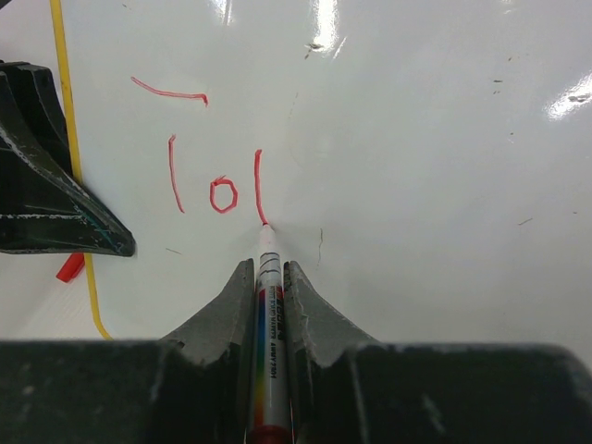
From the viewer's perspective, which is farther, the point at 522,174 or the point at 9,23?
the point at 9,23

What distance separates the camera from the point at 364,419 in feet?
0.102

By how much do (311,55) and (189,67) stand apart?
58mm

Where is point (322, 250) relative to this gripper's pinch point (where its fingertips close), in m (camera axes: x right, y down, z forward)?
(0.022, -0.003, 0.047)

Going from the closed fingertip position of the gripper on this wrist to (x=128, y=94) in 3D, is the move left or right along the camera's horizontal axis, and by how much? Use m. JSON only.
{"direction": "left", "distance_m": 0.074}

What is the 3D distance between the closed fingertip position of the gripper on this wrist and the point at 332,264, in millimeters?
56

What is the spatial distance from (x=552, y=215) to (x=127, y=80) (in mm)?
195

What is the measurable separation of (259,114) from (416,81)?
2.62 inches

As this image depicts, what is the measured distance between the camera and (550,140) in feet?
0.474

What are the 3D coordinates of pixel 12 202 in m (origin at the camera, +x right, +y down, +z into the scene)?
(-0.167, -0.012, 0.225)

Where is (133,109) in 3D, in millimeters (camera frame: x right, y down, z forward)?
(-82, -57, 198)

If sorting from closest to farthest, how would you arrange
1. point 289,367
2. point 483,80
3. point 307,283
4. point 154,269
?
point 289,367
point 307,283
point 483,80
point 154,269

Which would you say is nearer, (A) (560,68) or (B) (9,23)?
(A) (560,68)

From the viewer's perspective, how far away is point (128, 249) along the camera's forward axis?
243mm

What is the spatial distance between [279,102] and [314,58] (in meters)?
0.023

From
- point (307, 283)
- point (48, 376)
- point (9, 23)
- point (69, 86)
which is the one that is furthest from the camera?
point (9, 23)

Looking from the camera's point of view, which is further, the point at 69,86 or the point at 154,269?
the point at 154,269

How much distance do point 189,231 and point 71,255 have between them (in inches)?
7.50

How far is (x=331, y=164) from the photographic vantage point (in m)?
0.175

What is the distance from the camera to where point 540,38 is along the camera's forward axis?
13.3cm

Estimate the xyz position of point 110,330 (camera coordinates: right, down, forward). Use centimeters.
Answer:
(-13.9, 8.1, 29.0)

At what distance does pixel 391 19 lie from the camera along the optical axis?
0.474 feet

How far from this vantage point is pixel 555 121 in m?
0.142

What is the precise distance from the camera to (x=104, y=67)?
0.193 meters

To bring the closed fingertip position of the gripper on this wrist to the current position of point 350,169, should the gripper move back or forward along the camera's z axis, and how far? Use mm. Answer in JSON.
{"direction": "forward", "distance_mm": 25}

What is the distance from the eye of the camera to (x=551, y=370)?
3.3 centimetres
